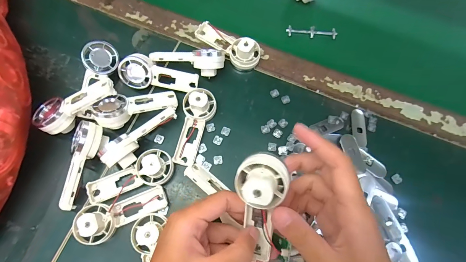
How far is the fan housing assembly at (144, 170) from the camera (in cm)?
27.6
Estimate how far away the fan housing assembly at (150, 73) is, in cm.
31.1
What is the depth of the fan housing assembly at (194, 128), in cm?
29.9
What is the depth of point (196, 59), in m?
0.31
